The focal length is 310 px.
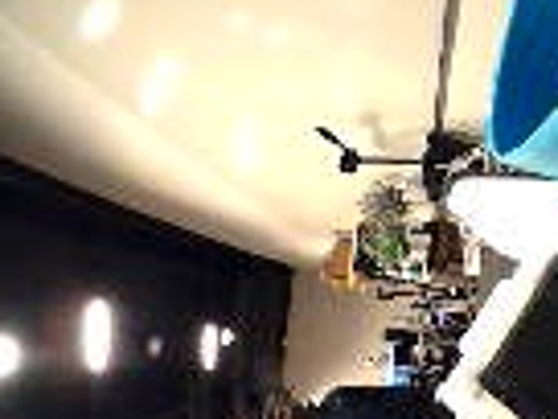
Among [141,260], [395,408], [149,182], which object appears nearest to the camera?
[395,408]

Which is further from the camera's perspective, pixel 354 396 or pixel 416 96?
pixel 354 396

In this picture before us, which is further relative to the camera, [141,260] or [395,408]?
[141,260]

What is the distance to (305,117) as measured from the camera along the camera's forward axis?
1.324m

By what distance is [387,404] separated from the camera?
5.235ft

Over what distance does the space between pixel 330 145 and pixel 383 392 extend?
151.7cm

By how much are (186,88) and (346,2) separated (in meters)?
0.742

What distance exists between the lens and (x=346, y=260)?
2824 millimetres

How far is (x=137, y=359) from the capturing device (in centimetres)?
362.0

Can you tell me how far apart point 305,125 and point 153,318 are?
11.492 ft

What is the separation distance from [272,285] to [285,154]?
17.184 ft

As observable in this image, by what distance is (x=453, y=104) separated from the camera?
0.984m

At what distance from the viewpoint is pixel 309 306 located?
653.9 centimetres

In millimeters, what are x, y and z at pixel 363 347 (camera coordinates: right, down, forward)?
(1519, 2702, 5688)

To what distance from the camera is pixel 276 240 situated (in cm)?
403.1

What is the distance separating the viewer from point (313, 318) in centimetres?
638.6

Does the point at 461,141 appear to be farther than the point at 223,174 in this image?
No

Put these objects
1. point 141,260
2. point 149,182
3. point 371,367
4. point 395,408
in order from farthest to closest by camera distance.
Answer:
point 371,367 > point 141,260 > point 149,182 > point 395,408

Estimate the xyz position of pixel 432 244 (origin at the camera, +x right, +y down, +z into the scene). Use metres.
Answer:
(0.777, 0.166, 1.479)

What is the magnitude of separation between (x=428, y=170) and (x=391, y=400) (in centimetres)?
140.2

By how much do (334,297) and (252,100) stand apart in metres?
5.675

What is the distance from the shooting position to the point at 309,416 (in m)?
1.746

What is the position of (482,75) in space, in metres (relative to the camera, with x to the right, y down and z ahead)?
(0.568, -0.442, 0.801)
